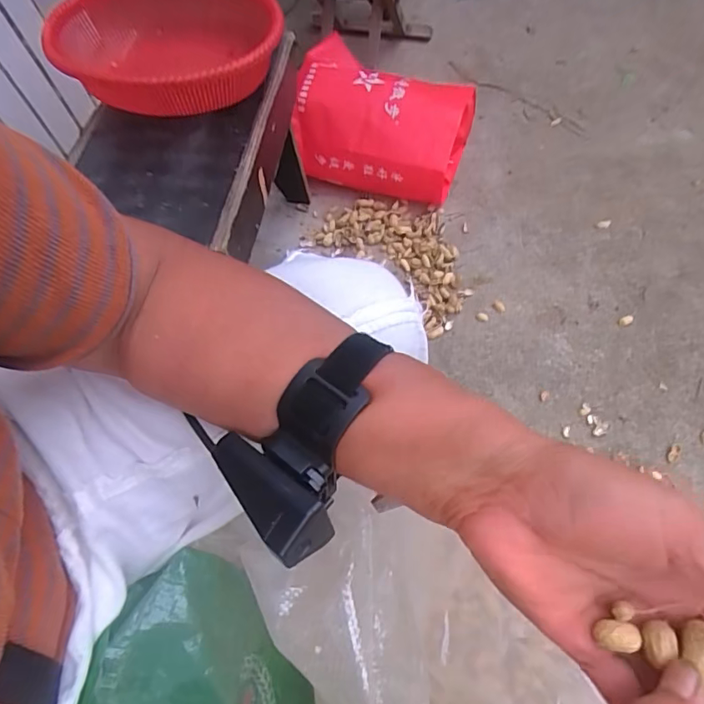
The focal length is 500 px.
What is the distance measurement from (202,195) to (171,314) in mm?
396

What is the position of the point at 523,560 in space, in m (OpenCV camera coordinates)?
(0.070, 0.085, 0.197)

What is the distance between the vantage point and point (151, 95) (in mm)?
656

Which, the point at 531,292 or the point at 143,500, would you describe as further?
the point at 531,292

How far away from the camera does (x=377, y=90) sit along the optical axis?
0.987 meters

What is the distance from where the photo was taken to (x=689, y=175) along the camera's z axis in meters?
1.071

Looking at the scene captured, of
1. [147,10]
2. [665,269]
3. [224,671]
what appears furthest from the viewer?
[665,269]

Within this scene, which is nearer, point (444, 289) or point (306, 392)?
point (306, 392)

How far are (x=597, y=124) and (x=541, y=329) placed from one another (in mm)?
651

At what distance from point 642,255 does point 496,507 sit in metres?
0.916

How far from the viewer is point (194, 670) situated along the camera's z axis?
1.074ft

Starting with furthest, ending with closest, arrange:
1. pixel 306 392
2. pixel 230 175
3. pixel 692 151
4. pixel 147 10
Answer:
1. pixel 692 151
2. pixel 147 10
3. pixel 230 175
4. pixel 306 392

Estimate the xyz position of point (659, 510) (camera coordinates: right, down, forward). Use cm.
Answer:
(11.3, 5.8, 17.6)

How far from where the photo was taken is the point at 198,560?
0.351 meters

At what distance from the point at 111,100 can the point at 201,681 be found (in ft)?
2.266

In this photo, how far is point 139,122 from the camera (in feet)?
2.377

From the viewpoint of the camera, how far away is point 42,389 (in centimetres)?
31.2

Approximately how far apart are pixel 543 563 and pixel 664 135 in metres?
1.270

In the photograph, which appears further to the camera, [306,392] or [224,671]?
[224,671]

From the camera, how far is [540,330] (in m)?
0.859

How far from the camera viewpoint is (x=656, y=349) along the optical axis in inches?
32.89

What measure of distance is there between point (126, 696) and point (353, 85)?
1.014m

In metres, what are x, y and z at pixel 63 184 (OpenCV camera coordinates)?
(-0.129, -0.074, 0.236)
